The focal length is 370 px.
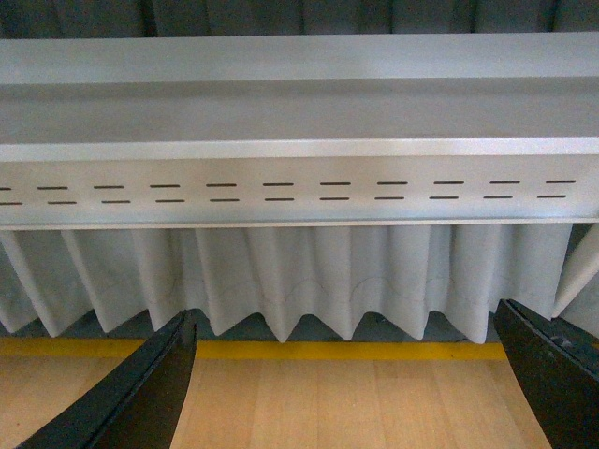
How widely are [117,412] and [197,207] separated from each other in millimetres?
619

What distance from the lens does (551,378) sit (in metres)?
0.080

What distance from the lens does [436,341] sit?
0.748 m

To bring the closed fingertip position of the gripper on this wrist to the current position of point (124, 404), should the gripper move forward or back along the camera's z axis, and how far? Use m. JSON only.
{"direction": "back", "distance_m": 0.033}

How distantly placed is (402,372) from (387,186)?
0.387m

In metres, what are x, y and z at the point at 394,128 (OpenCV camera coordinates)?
(0.112, -0.120, 0.443)

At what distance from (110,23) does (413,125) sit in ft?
1.438

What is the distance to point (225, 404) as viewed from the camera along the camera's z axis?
705 millimetres

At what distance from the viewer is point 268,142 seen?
0.429 m

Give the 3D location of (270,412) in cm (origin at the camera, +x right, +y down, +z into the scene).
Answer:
(-5.4, 34.4, 69.2)

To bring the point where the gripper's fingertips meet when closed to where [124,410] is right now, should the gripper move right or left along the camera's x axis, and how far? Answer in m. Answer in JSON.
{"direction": "left", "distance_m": 0.040}

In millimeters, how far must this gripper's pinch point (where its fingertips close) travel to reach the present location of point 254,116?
426

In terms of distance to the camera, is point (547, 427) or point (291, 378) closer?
point (547, 427)

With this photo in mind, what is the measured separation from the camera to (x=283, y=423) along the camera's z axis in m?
0.673

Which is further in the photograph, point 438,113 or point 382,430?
point 382,430

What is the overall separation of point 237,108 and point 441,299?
512mm

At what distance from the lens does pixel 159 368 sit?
3.08 inches

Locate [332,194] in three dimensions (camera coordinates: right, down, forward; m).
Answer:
(0.056, -0.060, 0.637)

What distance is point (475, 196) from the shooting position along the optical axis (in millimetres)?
630

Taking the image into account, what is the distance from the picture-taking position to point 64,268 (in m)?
0.769

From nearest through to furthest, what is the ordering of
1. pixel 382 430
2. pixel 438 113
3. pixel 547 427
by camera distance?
1. pixel 547 427
2. pixel 438 113
3. pixel 382 430

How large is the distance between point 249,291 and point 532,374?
27.25 inches

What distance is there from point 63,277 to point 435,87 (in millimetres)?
779

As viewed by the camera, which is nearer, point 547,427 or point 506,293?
point 547,427

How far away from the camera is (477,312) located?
0.686m

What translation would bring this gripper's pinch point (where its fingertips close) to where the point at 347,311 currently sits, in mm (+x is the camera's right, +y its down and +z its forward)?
(85, 138, 622)

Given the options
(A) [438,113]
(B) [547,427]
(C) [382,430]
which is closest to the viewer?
(B) [547,427]
